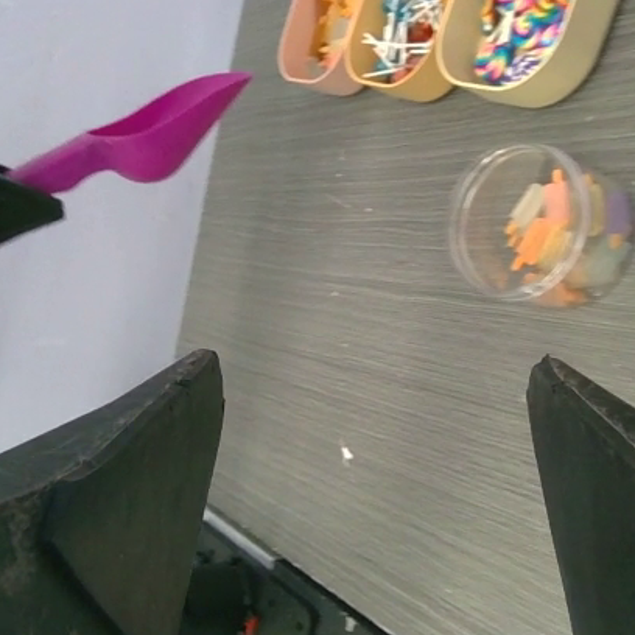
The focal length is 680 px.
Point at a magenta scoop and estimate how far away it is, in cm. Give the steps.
Location: (140, 147)
Edge pixels: (126, 117), (157, 180)
Apparent span = sqrt((157 - 126)^2 + (180 - 117)^2) = 70 px
Actual span ≈ 4.5 cm
Distance = focal length * actual span / apparent span = 680 * 4.5 / 70 = 43.7 cm
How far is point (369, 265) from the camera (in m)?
0.52
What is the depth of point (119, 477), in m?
0.09
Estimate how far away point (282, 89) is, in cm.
66.3
